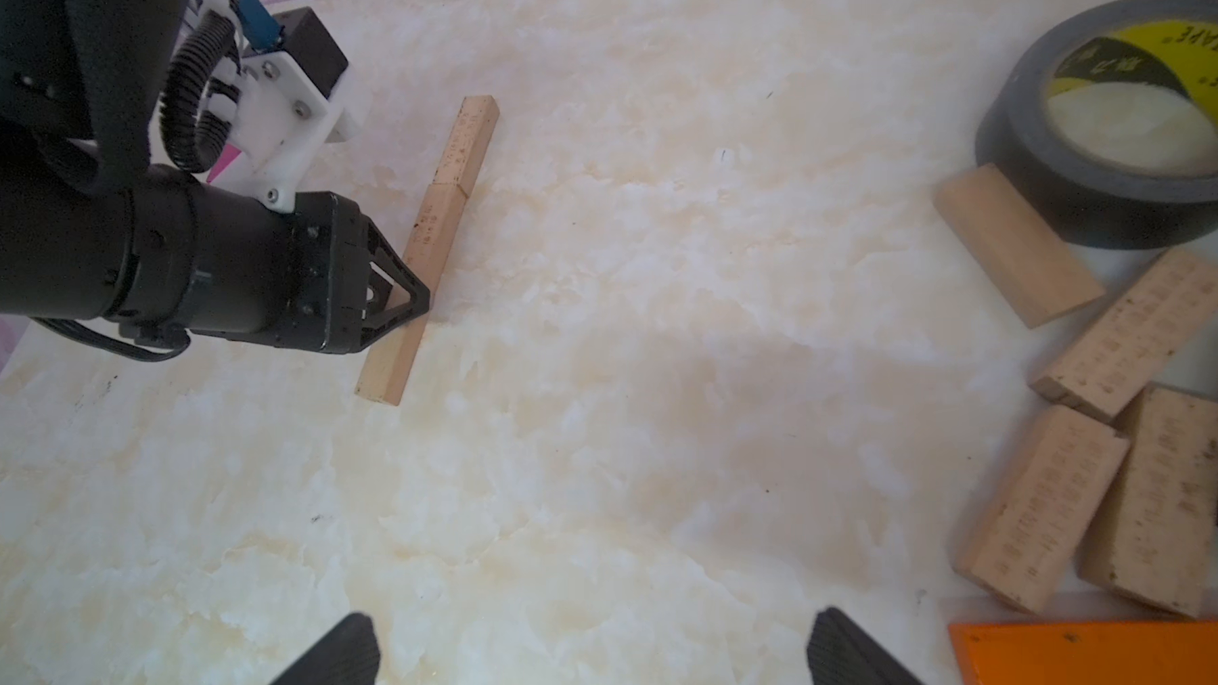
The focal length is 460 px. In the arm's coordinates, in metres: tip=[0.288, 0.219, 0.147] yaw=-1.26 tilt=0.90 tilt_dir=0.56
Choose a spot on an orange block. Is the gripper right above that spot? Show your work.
Orange block: pixel (1092, 669)
Where the gripper would land: (669, 610)
Error right in the picture ≈ 0.148 m
Error up in the picture ≈ -0.014 m
Picture right, in the arm's axes = (cos(yaw), sin(yaw)) = (cos(-1.26), sin(-1.26)) = (0.306, -0.952)
Picture up, in the arm's axes = (-sin(yaw), cos(yaw)) = (0.952, 0.306)
Move = error right · picture right + error up · picture up = 0.148 · (0.306, -0.952) + (-0.014) · (0.952, 0.306) = (0.032, -0.145) m
New position = tip + move = (0.288, 0.219) + (0.032, -0.145) = (0.320, 0.074) m
Distance to move = √(0.032² + (-0.145)²) = 0.148 m
Lined up (within 0.02 m)? 0.148 ≥ 0.02, so no
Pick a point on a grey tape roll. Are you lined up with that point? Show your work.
Grey tape roll: pixel (1121, 133)
Where the gripper would land: (669, 610)
Error right in the picture ≈ 0.234 m
Error up in the picture ≈ 0.203 m
Picture right, in the arm's axes = (cos(yaw), sin(yaw)) = (cos(-1.26), sin(-1.26)) = (0.306, -0.952)
Picture up, in the arm's axes = (-sin(yaw), cos(yaw)) = (0.952, 0.306)
Move = error right · picture right + error up · picture up = 0.234 · (0.306, -0.952) + 0.203 · (0.952, 0.306) = (0.265, -0.161) m
New position = tip + move = (0.288, 0.219) + (0.265, -0.161) = (0.553, 0.058) m
Distance to move = √(0.265² + (-0.161)²) = 0.310 m
Lined up (within 0.02 m)? 0.310 ≥ 0.02, so no
